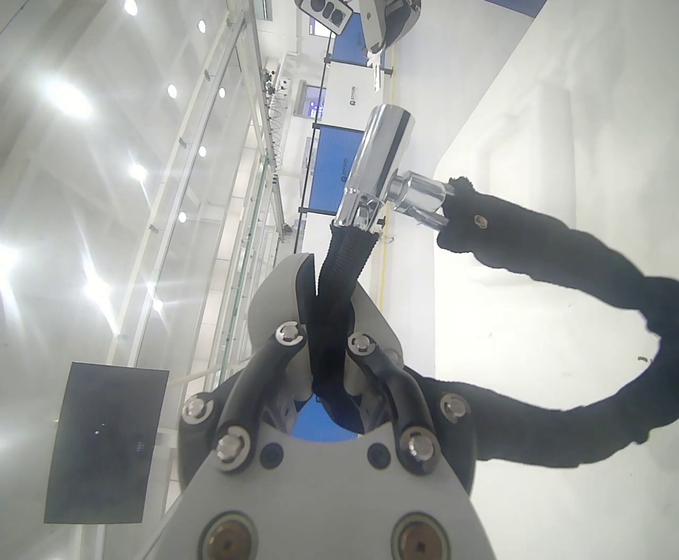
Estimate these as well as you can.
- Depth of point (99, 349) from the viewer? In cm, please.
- ~359.0 cm.
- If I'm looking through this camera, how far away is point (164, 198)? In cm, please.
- ~424.8 cm.
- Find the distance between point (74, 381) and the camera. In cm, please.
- ~236.9 cm.
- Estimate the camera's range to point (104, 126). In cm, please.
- ~298.6 cm.
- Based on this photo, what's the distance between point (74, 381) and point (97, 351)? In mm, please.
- ~1439 mm.
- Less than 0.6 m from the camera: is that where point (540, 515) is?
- Yes.
